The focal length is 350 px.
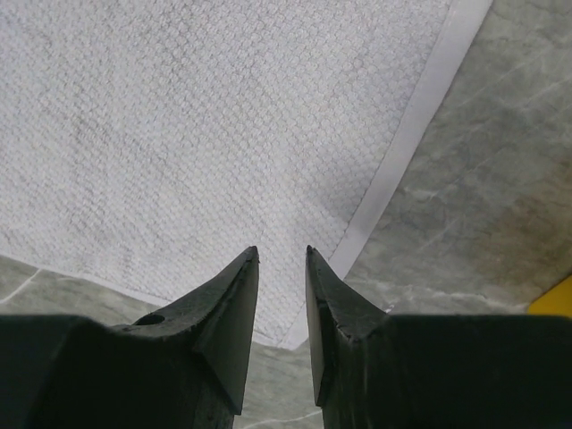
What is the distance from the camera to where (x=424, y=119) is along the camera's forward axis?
6.58 inches

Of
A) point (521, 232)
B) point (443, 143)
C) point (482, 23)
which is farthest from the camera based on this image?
point (521, 232)

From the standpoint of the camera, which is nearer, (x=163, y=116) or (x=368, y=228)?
(x=163, y=116)

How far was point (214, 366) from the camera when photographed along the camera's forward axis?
0.240ft

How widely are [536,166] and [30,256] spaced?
309 millimetres

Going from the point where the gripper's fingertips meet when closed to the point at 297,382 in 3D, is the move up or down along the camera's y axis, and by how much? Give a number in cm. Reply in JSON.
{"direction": "down", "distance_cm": 11.6}

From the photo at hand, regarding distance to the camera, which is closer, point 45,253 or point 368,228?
point 368,228

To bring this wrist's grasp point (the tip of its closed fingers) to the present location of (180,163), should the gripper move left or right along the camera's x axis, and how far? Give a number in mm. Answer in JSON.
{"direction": "left", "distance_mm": 56}

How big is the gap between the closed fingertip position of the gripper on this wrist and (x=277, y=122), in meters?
0.07

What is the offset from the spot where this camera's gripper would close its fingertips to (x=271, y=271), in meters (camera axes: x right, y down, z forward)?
(-0.008, 0.019, 0.073)

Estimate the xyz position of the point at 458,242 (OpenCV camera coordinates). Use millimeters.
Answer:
(94, 17, 200)

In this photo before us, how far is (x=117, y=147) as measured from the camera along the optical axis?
0.19m

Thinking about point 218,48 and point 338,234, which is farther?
point 338,234

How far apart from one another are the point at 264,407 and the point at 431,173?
0.786 ft

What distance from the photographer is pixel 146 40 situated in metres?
0.16

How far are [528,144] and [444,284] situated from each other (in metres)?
0.09

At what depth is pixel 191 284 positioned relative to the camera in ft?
0.77

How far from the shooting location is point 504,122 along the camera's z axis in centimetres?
16.5

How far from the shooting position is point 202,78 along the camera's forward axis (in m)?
0.17

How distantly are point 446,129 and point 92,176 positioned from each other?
0.631 feet

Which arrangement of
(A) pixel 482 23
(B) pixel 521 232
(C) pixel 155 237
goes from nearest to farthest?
(A) pixel 482 23 < (B) pixel 521 232 < (C) pixel 155 237

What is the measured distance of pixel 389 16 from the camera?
14.8cm

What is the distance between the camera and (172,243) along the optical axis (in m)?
0.22

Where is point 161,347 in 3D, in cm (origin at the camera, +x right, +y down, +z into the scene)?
(-1.7, 1.8, 4.6)

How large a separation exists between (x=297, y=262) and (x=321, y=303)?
0.421 feet

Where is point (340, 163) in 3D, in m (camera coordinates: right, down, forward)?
(0.024, -0.026, 0.183)

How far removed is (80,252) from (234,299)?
0.18m
